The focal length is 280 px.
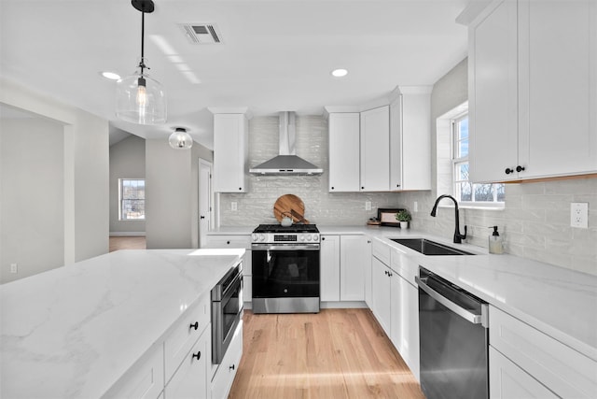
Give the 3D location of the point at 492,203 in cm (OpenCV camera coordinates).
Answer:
(149, 3, 216)

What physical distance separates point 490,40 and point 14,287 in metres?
2.65

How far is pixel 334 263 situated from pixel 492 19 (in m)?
2.51

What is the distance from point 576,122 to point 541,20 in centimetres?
52

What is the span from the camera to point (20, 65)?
2.51m

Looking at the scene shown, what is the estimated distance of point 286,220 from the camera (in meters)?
3.46

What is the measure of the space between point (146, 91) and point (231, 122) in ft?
6.72

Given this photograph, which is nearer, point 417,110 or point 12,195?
point 417,110

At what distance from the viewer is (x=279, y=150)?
3.76 m

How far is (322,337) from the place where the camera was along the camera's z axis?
2.62m

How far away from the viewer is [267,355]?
92.0 inches

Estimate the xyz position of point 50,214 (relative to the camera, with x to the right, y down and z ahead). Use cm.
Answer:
(-357, 21, 406)

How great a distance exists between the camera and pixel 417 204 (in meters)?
3.31

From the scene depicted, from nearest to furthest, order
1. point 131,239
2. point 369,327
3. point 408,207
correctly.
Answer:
point 369,327 < point 408,207 < point 131,239

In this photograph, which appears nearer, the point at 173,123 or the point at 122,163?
the point at 173,123

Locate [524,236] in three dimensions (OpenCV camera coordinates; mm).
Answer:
(1395, 230, 1740)

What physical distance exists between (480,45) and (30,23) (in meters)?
2.90

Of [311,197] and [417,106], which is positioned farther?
[311,197]

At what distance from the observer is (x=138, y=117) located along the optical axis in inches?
65.2

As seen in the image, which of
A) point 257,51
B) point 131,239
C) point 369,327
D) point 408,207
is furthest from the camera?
point 131,239

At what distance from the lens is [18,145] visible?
4.18m

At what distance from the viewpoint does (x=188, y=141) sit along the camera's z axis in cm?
431

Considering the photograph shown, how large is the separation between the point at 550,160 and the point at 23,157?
593 centimetres
